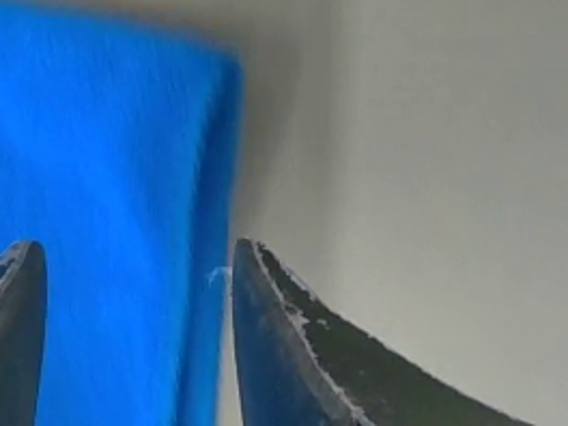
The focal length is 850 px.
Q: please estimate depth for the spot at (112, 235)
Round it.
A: 20 centimetres
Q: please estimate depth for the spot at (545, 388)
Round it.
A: 21 centimetres
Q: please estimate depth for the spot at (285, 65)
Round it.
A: 20 centimetres
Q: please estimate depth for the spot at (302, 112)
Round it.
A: 20 centimetres
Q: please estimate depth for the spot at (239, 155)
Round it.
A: 20 centimetres
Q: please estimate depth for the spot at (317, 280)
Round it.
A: 21 centimetres
